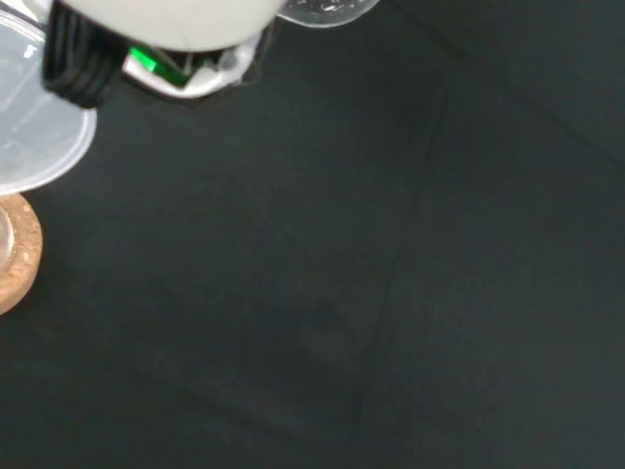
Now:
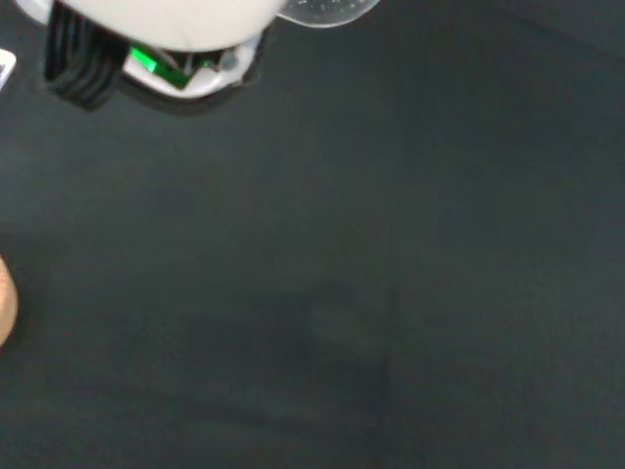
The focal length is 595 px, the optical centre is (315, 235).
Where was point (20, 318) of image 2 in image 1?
[38, 282]
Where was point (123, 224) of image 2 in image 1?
[149, 212]
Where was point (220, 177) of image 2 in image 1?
[243, 186]
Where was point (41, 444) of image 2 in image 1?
[40, 407]
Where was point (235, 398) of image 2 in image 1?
[225, 396]
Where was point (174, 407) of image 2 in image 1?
[168, 395]
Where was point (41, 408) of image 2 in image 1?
[46, 374]
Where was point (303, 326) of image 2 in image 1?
[294, 341]
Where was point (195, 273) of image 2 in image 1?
[207, 272]
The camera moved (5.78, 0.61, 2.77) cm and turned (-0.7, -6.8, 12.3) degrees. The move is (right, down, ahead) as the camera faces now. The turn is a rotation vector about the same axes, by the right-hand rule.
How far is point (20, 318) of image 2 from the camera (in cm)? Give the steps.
Same point in image 1: (38, 282)
Lens distortion: small
Without the rotation = (38, 282) rotated by (0.7, 6.8, -12.3) degrees = (134, 321)
Parallax in x = 134 - 20 = 114 px
Pixels from centre = 134 - 315 = -181 px
Depth = (focal length · move right - pixels from centre · move ahead) / parallax = (595 · 5.78 - (-181) · 2.77) / 114 = (3439.1 - (-501.37)) / 114 = 3940.47 / 114 = 34.6 cm
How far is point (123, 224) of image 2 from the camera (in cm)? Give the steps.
Same point in image 1: (149, 212)
Lens distortion: small
Without the rotation = (149, 212) rotated by (0.7, 6.8, -12.3) degrees = (221, 233)
Parallax in x = 221 - 123 = 98 px
Pixels from centre = 221 - 315 = -94 px
Depth = (focal length · move right - pixels from centre · move ahead) / parallax = (595 · 5.78 - (-94) · 2.77) / 98 = (3439.1 - (-260.38)) / 98 = 3699.48 / 98 = 37.7 cm
